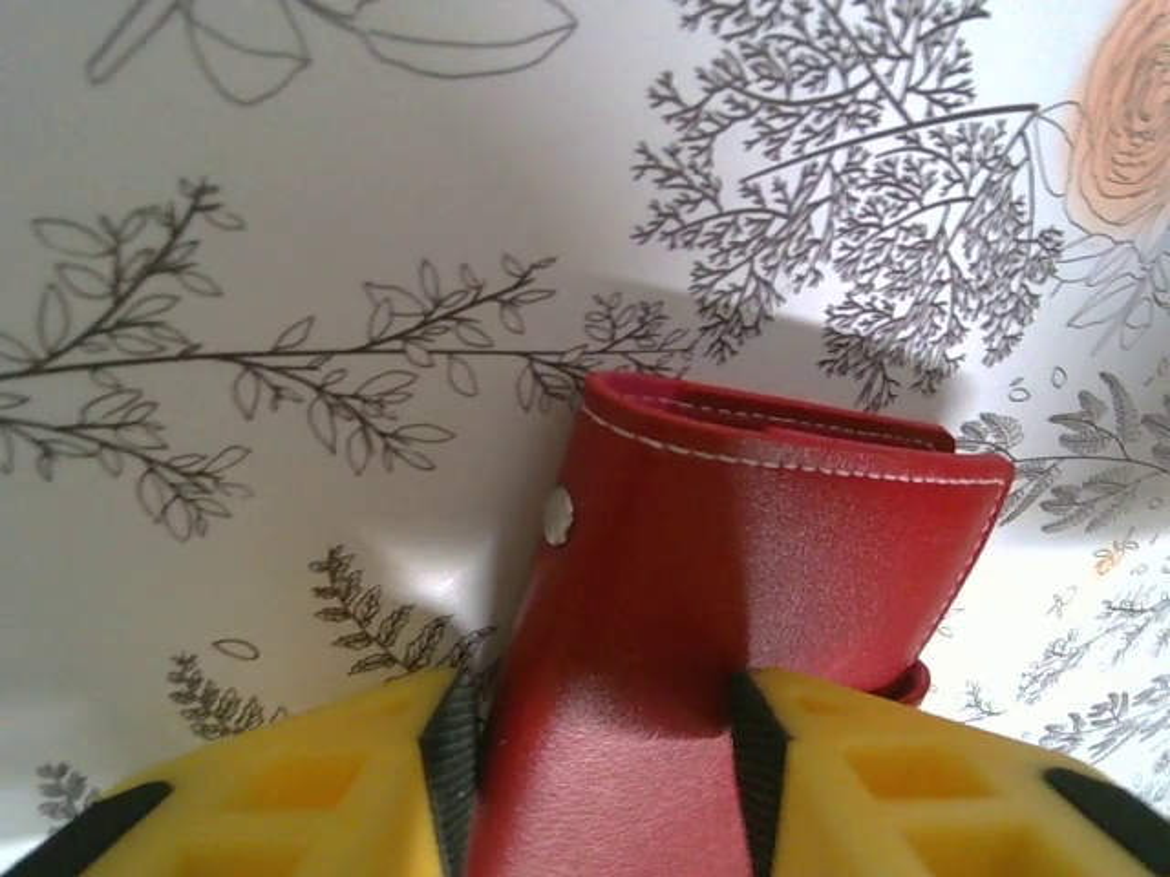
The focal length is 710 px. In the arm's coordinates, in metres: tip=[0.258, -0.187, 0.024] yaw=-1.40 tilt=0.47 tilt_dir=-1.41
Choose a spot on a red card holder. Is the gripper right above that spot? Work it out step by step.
Red card holder: at (733, 530)
Where the gripper would land: (604, 700)
Error right in the picture ≈ 0.013 m
Error up in the picture ≈ 0.026 m
Picture right, in the arm's axes = (cos(yaw), sin(yaw)) = (cos(-1.40), sin(-1.40)) = (0.170, -0.985)
Picture up, in the arm's axes = (-sin(yaw), cos(yaw)) = (0.985, 0.170)
Move = error right × picture right + error up × picture up = 0.013 × (0.170, -0.985) + 0.026 × (0.985, 0.170) = (0.028, -0.008) m
Goal = tip + move = (0.258, -0.187) + (0.028, -0.008) = (0.286, -0.195) m
Distance to move = √(0.028² + (-0.008)²) = 0.029 m
Lined up (within 0.02 m)? 0.029 ≥ 0.02, so no
